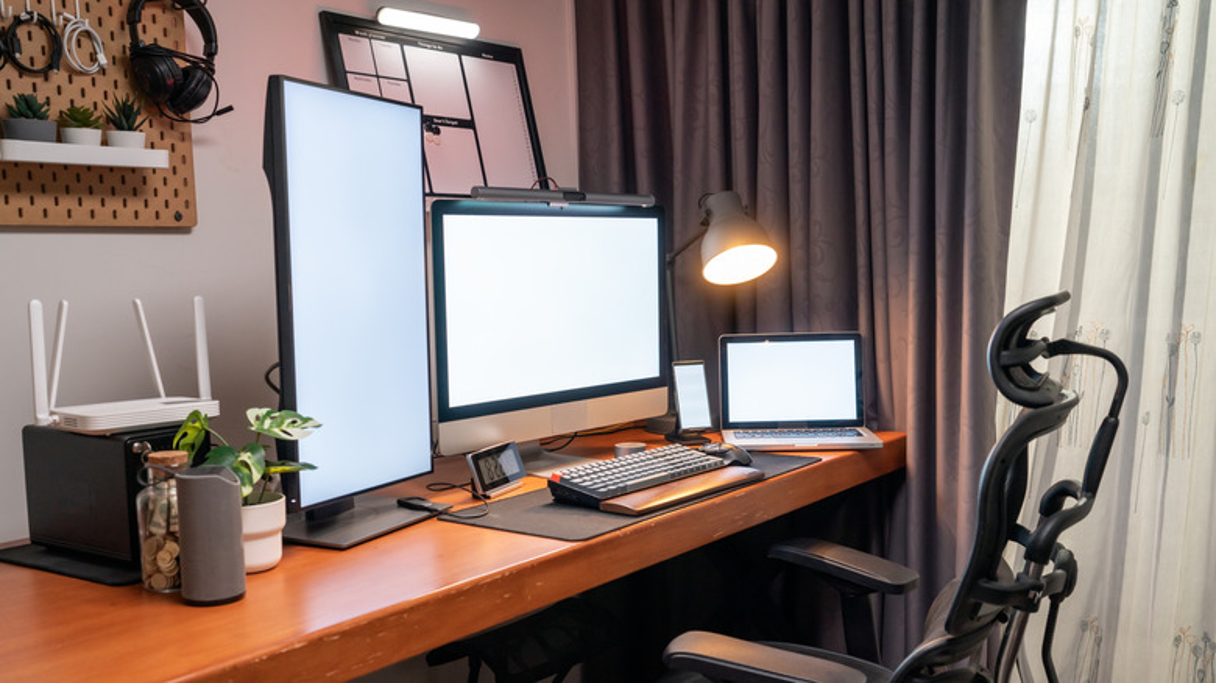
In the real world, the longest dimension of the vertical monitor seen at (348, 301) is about 0.7 m.
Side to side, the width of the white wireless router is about 0.2 m.
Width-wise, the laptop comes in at 0.3 m.
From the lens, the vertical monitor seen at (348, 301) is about 2.2 m away.
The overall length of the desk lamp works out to 0.5 m.
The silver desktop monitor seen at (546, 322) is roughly 0.5 m across.
